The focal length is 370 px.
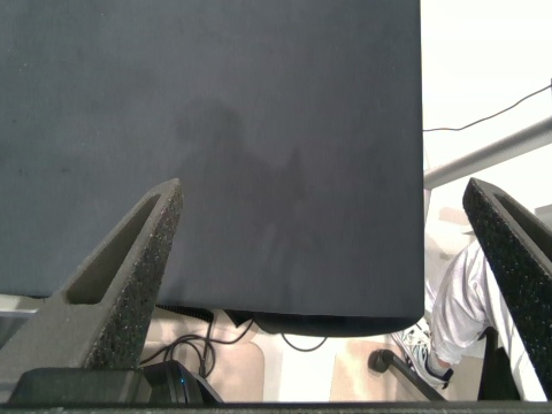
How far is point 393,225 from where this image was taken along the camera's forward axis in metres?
0.404

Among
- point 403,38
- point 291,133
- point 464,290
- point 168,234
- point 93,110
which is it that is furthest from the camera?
point 464,290

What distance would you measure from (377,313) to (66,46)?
15.72 inches

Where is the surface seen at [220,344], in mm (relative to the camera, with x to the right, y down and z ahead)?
(-159, 395, 1076)

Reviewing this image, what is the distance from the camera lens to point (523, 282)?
9.1cm

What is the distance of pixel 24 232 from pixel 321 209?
26.6 cm

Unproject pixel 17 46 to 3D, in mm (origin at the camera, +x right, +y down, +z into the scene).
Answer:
(-233, -145, 344)

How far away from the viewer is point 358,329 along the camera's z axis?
0.410m

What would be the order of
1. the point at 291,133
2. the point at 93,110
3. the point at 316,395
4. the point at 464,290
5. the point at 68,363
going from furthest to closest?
the point at 316,395, the point at 464,290, the point at 291,133, the point at 93,110, the point at 68,363

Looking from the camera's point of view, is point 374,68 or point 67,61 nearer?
point 67,61

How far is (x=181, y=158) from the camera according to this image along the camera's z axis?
36.2 cm

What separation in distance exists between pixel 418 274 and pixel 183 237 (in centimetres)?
24.9

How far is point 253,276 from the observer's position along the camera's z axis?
14.08 inches

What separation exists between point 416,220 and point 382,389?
96.0 centimetres

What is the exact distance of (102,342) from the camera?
7.2cm

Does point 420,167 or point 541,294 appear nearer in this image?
point 541,294

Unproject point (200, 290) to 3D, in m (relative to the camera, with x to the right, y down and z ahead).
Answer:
(-0.068, 0.076, 0.343)

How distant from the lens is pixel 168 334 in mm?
1044

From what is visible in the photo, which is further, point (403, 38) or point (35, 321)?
point (403, 38)

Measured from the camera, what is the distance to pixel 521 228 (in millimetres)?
96

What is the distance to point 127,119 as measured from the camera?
1.167 ft

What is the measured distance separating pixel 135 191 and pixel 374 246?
9.62 inches

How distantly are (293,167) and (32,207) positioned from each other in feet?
0.781
